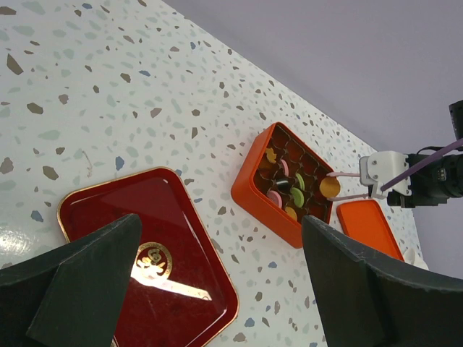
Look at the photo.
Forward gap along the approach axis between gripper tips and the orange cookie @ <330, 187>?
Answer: About 10.5 in
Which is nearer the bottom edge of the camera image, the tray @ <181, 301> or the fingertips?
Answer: The tray @ <181, 301>
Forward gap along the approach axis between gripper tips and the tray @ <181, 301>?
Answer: About 1.7 in
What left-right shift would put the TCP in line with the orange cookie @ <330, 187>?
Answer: Right 7.6 in
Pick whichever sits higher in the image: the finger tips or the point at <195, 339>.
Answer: The finger tips
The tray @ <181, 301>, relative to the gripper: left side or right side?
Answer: Left
